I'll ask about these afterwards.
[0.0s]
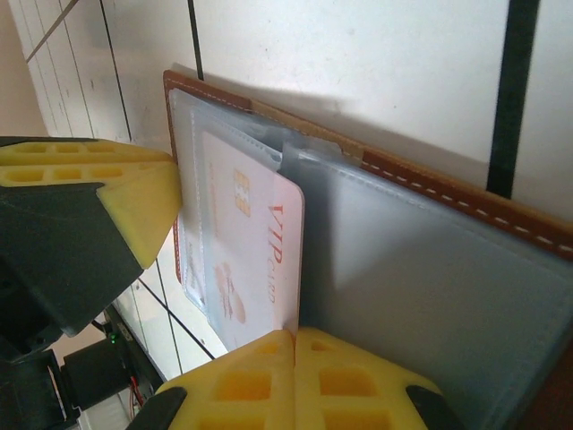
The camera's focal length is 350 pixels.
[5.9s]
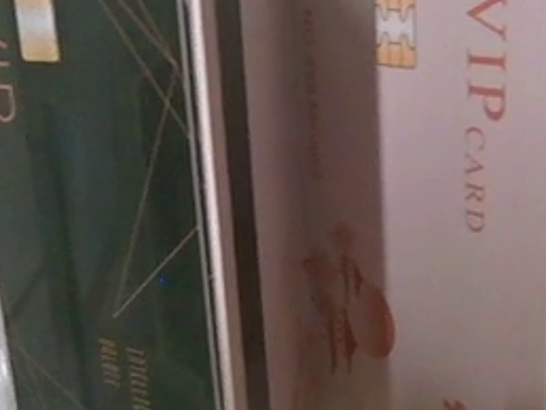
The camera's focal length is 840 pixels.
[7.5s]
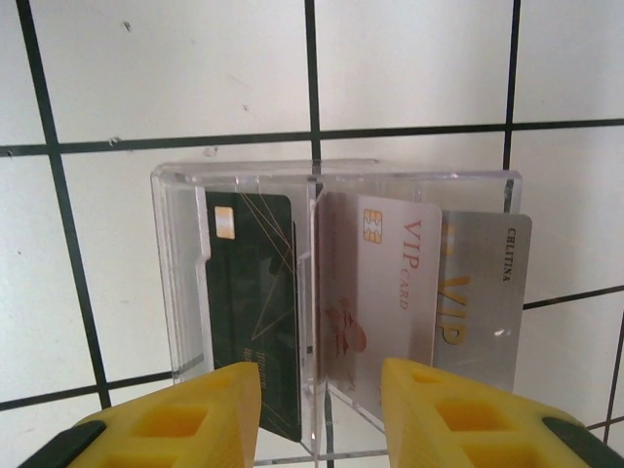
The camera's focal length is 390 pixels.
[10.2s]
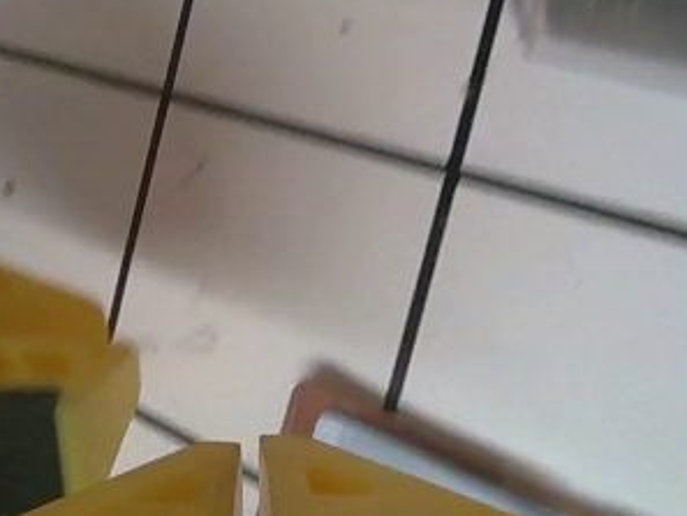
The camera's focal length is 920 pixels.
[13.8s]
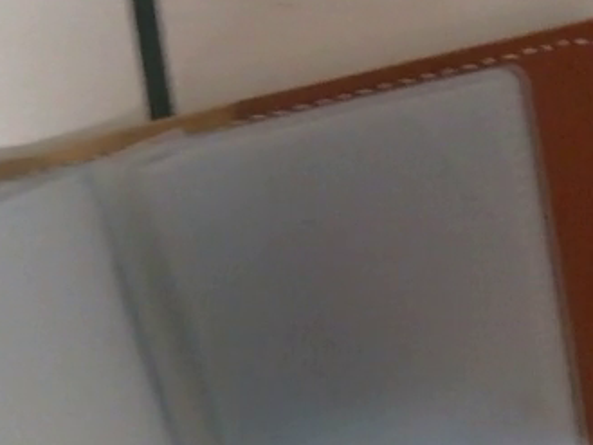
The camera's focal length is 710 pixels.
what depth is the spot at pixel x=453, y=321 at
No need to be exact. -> 100 mm
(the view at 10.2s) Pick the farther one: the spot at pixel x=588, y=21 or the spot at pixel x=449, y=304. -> the spot at pixel x=449, y=304
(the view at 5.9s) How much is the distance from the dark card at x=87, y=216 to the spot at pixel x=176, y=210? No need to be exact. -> 15 mm
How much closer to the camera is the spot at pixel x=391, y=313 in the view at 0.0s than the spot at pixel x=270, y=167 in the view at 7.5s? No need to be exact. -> 92 mm
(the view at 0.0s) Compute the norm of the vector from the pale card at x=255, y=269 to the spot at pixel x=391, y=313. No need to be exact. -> 41 mm
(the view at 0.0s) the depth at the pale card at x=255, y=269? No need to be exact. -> 99 mm
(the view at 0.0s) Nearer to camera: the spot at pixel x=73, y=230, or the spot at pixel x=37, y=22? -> the spot at pixel x=73, y=230
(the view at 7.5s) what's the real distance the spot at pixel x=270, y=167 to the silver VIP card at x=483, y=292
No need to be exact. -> 95 mm
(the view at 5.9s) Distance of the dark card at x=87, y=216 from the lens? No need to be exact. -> 119 mm
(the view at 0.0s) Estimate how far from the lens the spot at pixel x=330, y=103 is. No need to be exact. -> 80 mm
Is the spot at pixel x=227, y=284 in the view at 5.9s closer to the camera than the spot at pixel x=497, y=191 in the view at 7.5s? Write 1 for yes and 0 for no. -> 1
